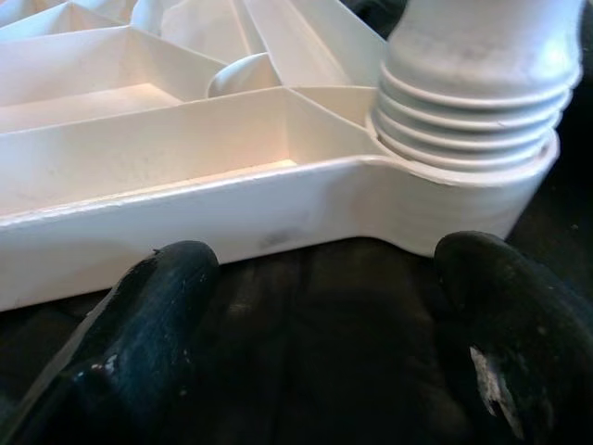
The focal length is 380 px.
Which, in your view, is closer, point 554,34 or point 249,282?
point 554,34

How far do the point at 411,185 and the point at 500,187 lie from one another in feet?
0.082

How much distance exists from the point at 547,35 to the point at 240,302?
0.115 metres

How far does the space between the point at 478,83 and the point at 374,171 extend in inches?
1.47

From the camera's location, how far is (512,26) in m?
0.090

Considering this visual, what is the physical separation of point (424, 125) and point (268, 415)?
90 millimetres

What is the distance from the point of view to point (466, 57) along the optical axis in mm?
95

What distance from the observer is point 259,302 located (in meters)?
0.126

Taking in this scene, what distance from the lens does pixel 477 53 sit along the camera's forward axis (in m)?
0.094

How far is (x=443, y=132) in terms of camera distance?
0.343ft

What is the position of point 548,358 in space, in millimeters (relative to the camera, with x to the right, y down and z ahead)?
(42, 23, 62)

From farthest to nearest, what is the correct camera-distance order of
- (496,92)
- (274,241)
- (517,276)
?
1. (274,241)
2. (496,92)
3. (517,276)

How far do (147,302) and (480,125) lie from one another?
0.092 meters

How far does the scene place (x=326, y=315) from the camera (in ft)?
0.392

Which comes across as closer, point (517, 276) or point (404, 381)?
point (517, 276)

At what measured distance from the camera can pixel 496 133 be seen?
10.2 cm

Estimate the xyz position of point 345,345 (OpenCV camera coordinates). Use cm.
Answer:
(1.4, 3.8, 11.1)

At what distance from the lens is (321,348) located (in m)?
0.111

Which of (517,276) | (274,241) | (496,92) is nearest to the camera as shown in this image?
(517,276)

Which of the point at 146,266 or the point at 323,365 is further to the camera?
the point at 323,365

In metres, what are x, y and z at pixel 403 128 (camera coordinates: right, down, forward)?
(0.031, -0.027, 0.110)

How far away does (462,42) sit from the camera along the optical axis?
0.095m

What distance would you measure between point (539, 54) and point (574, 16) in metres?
0.012
